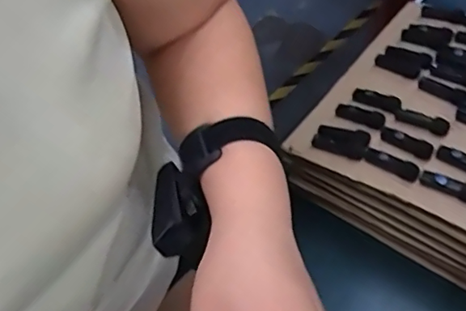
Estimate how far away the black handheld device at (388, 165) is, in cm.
60.2
